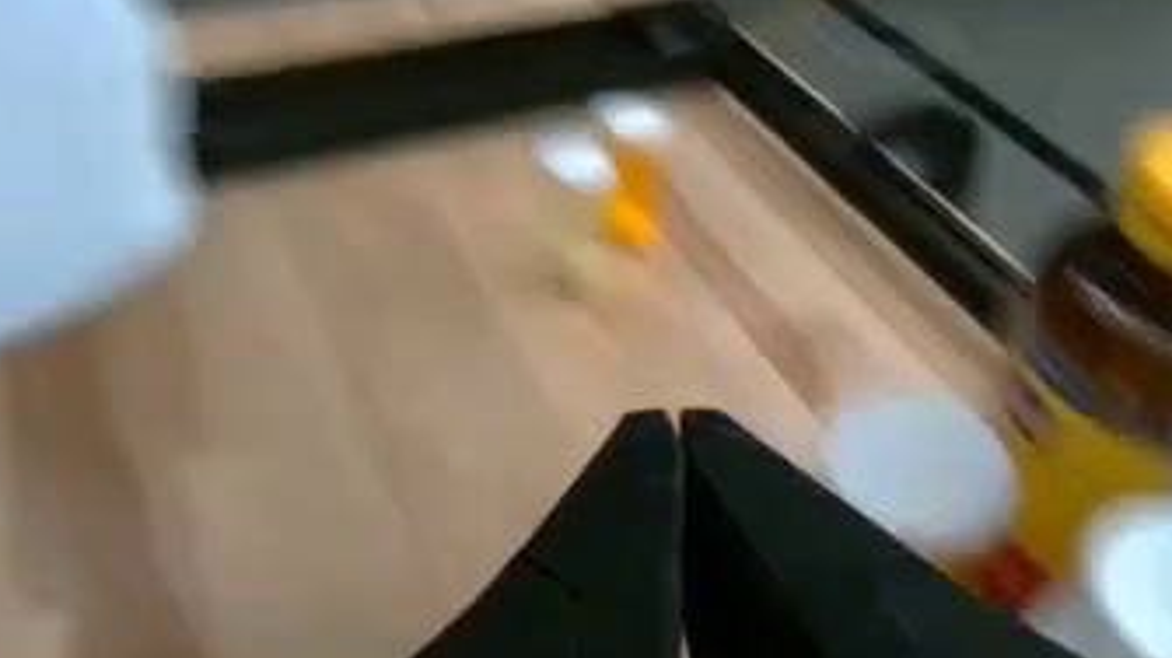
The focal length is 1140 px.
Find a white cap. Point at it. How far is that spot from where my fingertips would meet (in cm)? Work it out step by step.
Where the fingertips would meet: at (693, 454), depth ≈ 10.9 cm
White cap: at (914, 449), depth ≈ 26.5 cm
Forward = object depth - fingertip depth = 26.5 - 10.9 = 15.6 cm
Right of the fingertips ≈ 6.7 cm
Down from the fingertips ≈ 2.6 cm
Straight-line distance = √(forward² + right² + down²) = √(15.6² + 6.7² + 2.6²) = 17.2 cm
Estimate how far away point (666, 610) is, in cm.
6.7
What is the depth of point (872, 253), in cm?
51.4
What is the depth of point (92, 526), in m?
0.379
